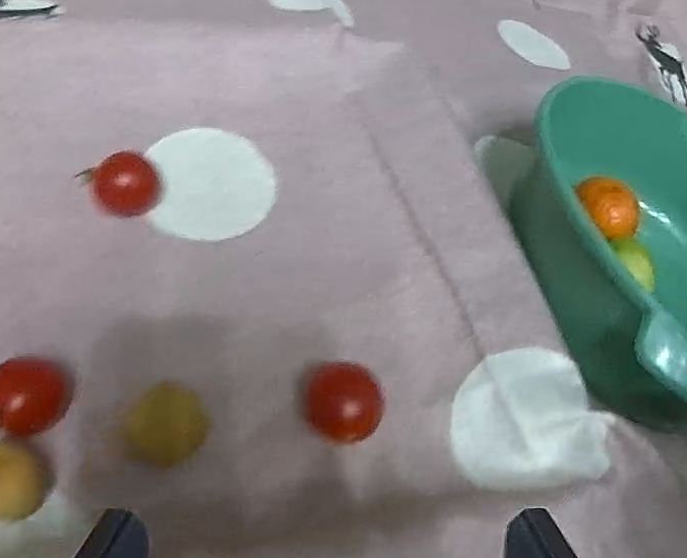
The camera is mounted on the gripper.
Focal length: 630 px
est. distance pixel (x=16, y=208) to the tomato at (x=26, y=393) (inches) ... 4.0
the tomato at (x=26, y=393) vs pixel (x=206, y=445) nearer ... tomato at (x=26, y=393)
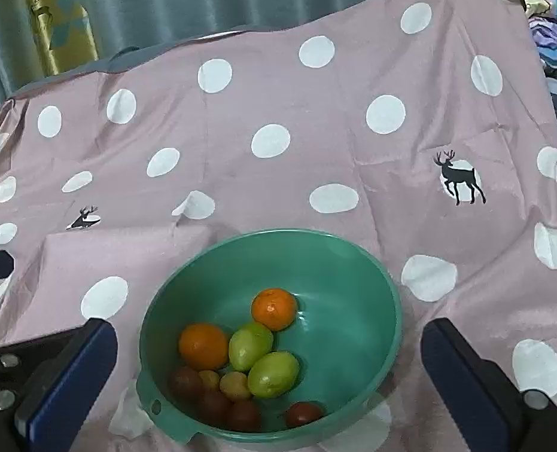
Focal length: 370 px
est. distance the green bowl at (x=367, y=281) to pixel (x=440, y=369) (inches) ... 8.5
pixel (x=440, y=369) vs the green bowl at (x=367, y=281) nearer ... pixel (x=440, y=369)
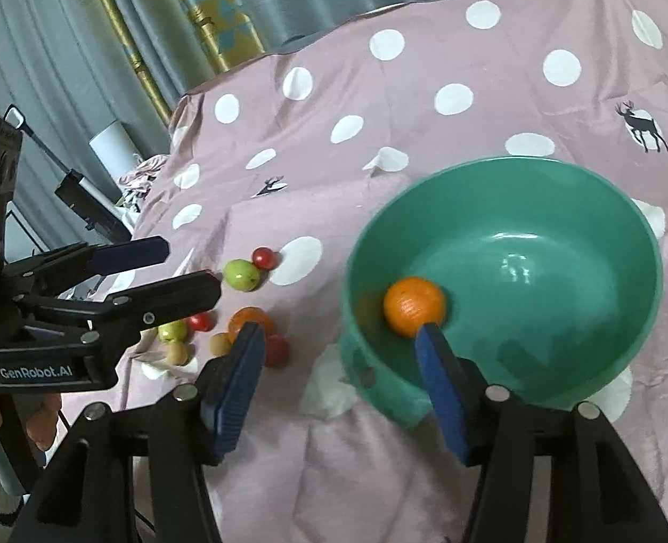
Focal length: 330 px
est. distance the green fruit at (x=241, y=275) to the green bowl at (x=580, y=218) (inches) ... 13.2
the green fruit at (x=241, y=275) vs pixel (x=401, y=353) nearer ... pixel (x=401, y=353)
